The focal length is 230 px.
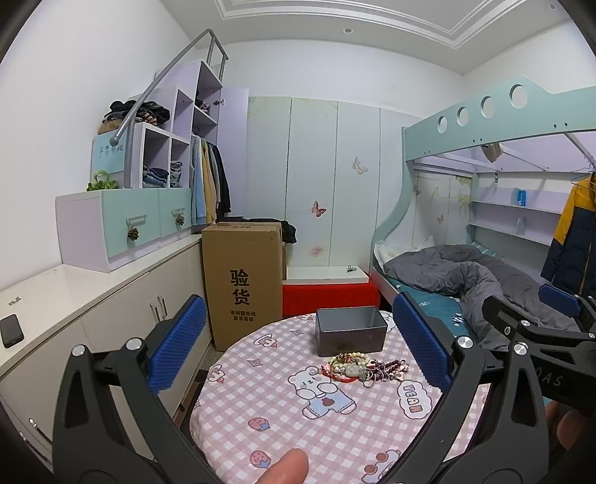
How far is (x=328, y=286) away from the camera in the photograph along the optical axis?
1.645 metres

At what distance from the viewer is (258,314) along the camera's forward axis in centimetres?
129.0

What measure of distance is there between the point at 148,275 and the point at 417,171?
2146mm

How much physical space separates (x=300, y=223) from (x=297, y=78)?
1.312 m

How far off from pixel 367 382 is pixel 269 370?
186 millimetres

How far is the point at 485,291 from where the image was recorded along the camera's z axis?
0.819 meters

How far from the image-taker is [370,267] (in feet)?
6.516

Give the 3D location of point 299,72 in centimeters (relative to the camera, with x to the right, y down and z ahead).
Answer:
(-0.3, -142.7, 172.5)

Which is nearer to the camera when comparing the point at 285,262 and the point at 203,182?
the point at 203,182

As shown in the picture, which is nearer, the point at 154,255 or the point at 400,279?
the point at 154,255

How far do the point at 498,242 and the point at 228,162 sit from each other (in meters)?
2.527

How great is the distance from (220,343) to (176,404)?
0.594m

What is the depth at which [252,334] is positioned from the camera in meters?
0.494

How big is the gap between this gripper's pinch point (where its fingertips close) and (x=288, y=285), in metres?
1.552

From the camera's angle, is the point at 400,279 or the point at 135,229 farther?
the point at 400,279

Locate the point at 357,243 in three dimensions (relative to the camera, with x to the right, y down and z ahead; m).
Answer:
(0.498, 0.113, 1.975)

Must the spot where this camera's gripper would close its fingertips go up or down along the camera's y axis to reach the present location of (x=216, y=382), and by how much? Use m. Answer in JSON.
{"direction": "down", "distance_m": 0.237}

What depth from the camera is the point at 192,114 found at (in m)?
1.207

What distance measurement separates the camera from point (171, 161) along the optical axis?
1.125 meters

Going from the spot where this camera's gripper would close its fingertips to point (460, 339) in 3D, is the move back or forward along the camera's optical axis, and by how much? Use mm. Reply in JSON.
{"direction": "back", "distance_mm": 69}

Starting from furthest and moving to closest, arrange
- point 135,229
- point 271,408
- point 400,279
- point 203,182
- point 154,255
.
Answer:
point 400,279, point 203,182, point 154,255, point 135,229, point 271,408

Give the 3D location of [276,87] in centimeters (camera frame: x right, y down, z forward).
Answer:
(-20.6, -125.7, 174.0)

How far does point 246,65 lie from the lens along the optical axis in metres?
1.684

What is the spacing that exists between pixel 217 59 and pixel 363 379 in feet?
8.033

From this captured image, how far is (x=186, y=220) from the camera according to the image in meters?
1.228

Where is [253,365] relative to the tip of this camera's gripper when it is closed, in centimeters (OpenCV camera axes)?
(-9.1, 22.9, 25.6)

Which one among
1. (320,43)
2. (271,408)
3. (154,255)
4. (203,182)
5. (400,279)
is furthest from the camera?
(320,43)
